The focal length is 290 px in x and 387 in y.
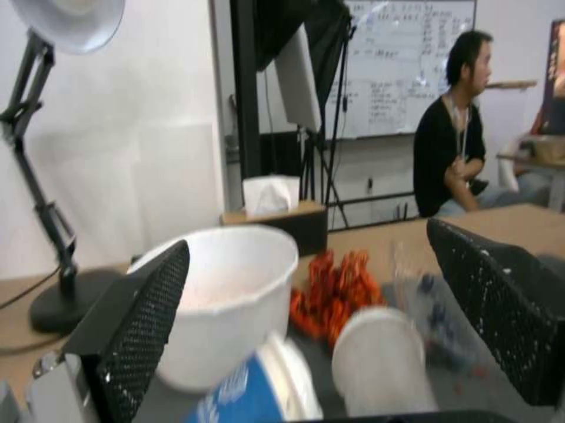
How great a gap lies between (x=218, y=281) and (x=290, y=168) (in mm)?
2202

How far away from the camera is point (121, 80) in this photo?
0.59 meters

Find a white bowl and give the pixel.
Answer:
(235, 295)

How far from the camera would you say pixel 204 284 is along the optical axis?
0.47 m

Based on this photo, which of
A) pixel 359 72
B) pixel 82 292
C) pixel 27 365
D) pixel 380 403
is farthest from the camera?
pixel 359 72

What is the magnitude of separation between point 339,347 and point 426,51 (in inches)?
111.47

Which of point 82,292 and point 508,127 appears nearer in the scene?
point 82,292

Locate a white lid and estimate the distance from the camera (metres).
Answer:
(298,374), 0.231 metres

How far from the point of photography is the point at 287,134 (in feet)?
8.49

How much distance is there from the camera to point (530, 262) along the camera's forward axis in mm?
82

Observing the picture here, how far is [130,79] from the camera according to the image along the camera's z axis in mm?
592

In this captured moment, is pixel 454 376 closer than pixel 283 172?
Yes

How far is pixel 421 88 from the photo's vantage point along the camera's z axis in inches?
102.13

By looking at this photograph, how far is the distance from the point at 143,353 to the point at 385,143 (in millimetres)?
3054

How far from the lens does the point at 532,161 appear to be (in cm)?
142.6

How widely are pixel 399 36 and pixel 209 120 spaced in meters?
2.39

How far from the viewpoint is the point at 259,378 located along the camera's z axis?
0.761ft

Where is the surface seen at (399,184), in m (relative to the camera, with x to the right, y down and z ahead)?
(1.246, -0.236, 3.013)

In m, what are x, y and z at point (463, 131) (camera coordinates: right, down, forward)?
(1.128, -0.382, 1.760)

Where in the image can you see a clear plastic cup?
(376, 365)
